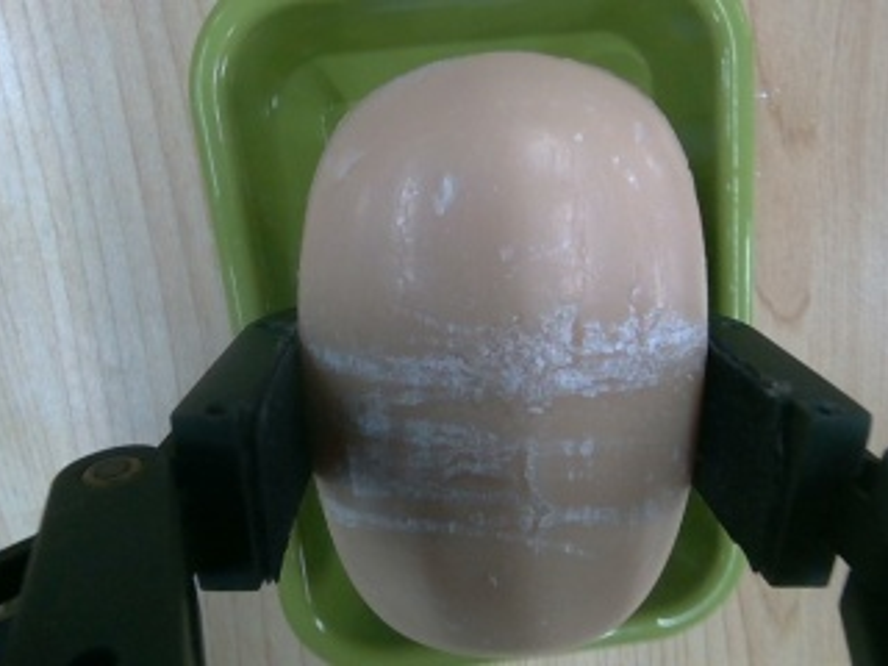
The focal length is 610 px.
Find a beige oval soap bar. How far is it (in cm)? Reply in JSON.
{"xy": [503, 287], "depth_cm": 6.4}
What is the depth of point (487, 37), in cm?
11.0
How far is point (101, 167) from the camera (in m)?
0.13
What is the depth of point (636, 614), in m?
0.11
